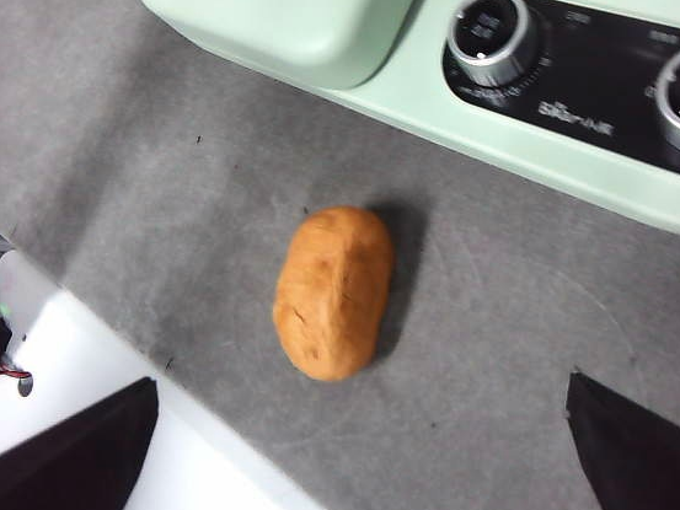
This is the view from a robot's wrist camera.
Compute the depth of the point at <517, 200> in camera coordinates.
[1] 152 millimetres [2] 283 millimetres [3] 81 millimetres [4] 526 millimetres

[2] 283 millimetres

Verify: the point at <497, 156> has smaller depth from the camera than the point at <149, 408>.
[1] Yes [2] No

[2] No

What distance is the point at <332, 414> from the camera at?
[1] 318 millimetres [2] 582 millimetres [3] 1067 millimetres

[1] 318 millimetres

